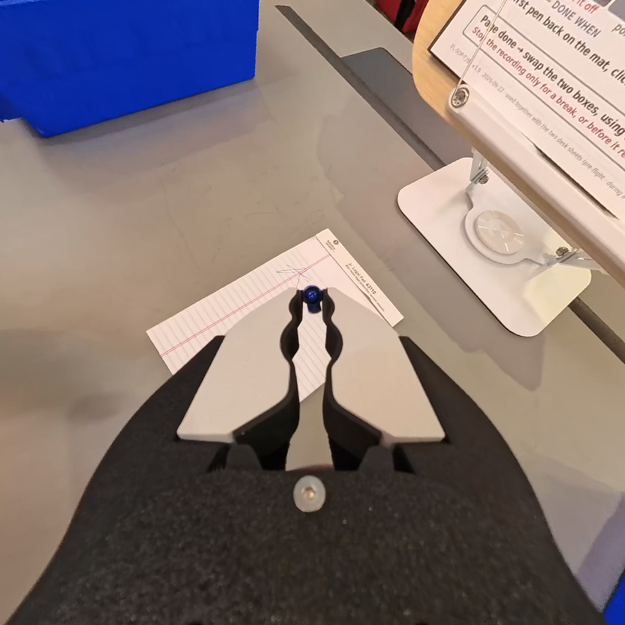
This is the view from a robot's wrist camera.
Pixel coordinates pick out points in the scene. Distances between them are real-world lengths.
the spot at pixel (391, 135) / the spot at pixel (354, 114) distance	6.0 centimeters
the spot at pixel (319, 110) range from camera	36.2 centimeters
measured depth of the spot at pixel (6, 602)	16.1 centimeters
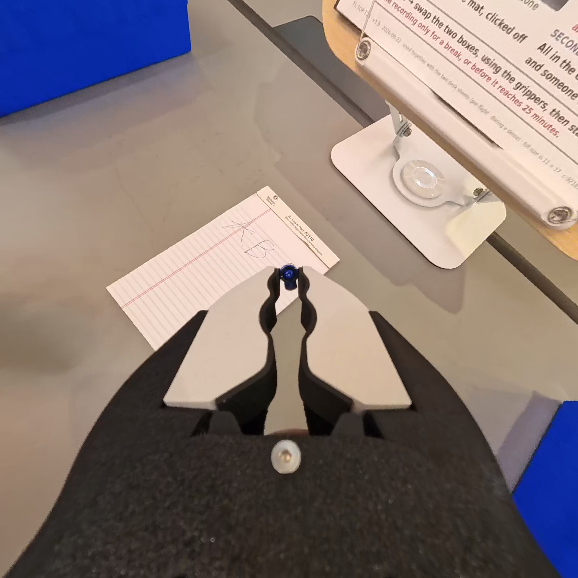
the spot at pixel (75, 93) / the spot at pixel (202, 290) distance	31.0 centimeters
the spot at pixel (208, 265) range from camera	25.5 centimeters
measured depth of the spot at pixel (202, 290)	24.5 centimeters
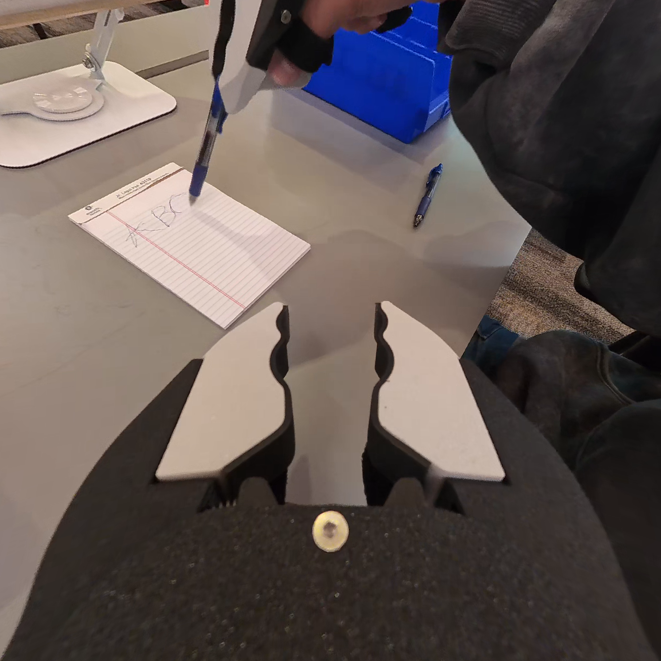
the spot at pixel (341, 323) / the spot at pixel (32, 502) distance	24.4 centimeters
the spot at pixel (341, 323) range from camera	27.6 centimeters
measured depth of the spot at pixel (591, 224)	25.1 centimeters
